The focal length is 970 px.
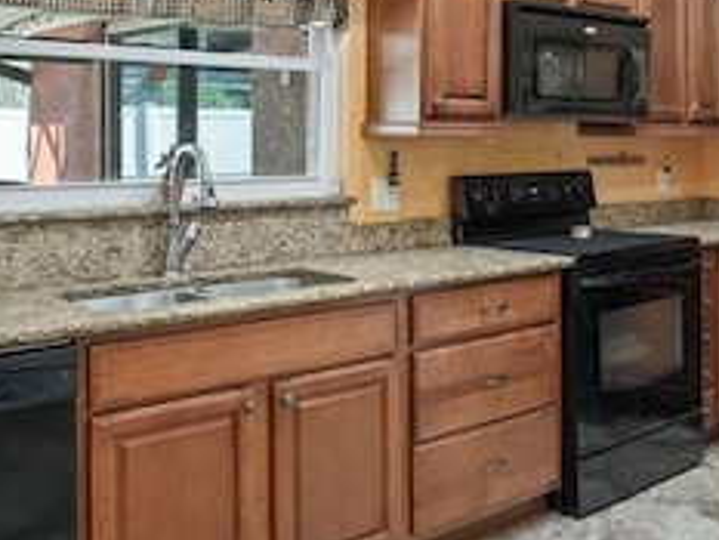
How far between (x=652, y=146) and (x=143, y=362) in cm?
285

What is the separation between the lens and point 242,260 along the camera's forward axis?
130 inches

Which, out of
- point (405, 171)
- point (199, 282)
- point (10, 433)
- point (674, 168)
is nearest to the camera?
point (10, 433)

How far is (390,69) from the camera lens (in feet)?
11.3

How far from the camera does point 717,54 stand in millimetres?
4285

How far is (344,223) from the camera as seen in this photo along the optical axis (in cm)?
351

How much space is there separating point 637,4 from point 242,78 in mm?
1713

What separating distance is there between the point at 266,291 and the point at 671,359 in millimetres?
1659

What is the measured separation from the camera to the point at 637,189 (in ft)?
14.6

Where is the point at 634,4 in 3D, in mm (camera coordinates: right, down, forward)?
(1162, -1128, 3902)

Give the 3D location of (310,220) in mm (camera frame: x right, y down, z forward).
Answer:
(-150, -179, 3425)

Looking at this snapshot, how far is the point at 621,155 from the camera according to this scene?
14.3 ft

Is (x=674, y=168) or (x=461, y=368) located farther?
(x=674, y=168)

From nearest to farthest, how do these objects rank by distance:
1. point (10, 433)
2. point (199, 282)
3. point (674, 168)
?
point (10, 433), point (199, 282), point (674, 168)

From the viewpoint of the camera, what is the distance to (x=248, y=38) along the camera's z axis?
3371mm

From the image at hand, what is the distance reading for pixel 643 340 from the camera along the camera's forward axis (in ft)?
11.6

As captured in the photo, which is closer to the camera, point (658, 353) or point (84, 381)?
point (84, 381)

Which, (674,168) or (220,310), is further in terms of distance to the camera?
(674,168)

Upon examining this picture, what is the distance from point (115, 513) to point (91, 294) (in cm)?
63

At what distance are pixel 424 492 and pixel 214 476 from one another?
71 cm

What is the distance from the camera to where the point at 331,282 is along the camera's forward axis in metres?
2.93

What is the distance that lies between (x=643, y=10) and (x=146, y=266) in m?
2.28

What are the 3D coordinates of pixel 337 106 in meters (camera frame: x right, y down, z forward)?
(-0.07, -0.59, 3.50)
